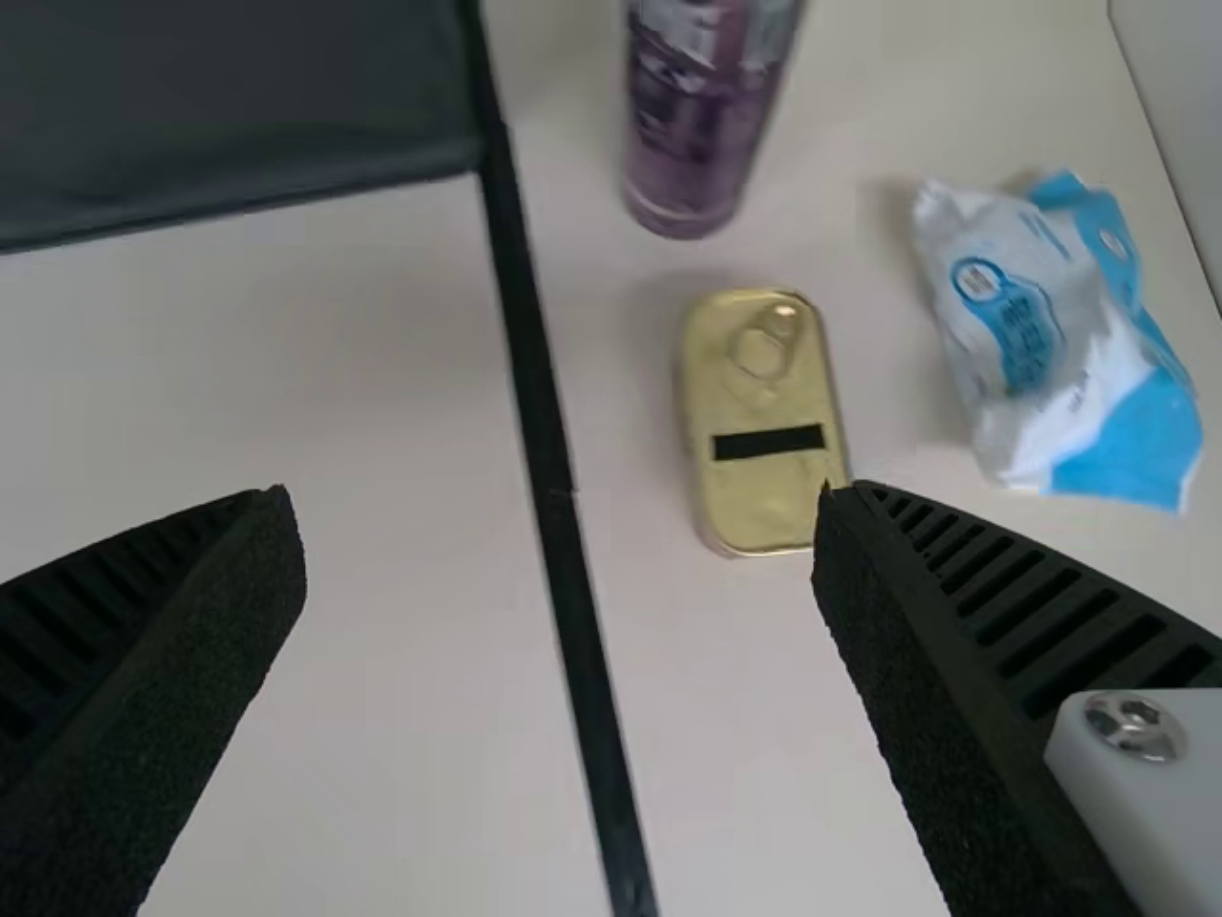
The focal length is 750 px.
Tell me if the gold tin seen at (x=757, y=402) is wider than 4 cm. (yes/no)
Yes
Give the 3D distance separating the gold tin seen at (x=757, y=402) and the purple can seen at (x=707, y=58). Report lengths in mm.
~118 mm
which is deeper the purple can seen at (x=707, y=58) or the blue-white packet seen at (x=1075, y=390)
The farther one is the blue-white packet.
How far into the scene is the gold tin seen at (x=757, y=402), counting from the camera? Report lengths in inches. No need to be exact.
It's 11 in away.
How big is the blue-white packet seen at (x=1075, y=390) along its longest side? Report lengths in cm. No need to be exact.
My estimate is 12 cm.
